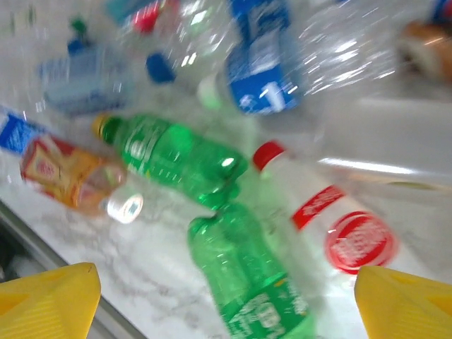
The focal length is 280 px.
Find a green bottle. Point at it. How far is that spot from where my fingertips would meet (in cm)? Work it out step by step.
Where the fingertips would meet: pixel (227, 279), depth ≈ 9.3 cm
Green bottle: pixel (259, 304), depth ≈ 18.3 cm
Ahead = object depth − fingertip depth = 18.3 − 9.3 = 9.0 cm
Right of the fingertips ≈ 2.2 cm
Down from the fingertips ≈ 5.2 cm
Total distance = √(ahead² + right² + down²) = √(9.0² + 2.2² + 5.2²) = 10.6 cm
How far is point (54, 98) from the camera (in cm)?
29.3
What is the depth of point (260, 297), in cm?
18.5
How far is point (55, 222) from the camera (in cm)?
32.6
